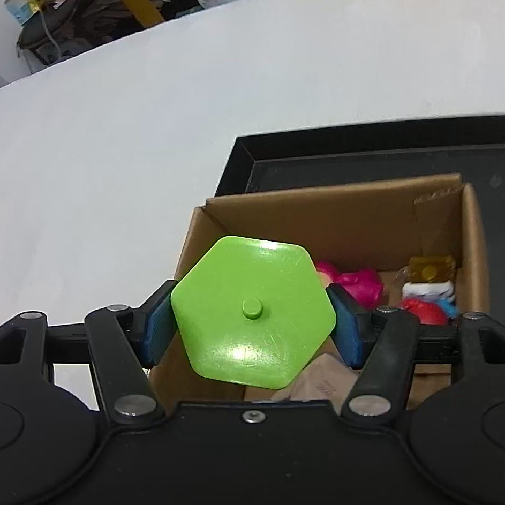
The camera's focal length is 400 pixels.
To get to the green hexagonal container near column 252, row 308, what vertical direction in the photo does the brown cardboard box near column 377, row 224 need to move in?

down

If the robot picked up the green hexagonal container near column 252, row 308, which horizontal direction would it need to carry it to reach the brown cardboard box near column 377, row 224?

right

Is the green hexagonal container near column 252, row 308 positioned nearer to the camera than the brown cardboard box near column 377, row 224, or farther away from it? Answer with closer or farther.

closer

I'm curious, is the green hexagonal container near column 252, row 308 wider than 9 cm? Return a boolean.

False

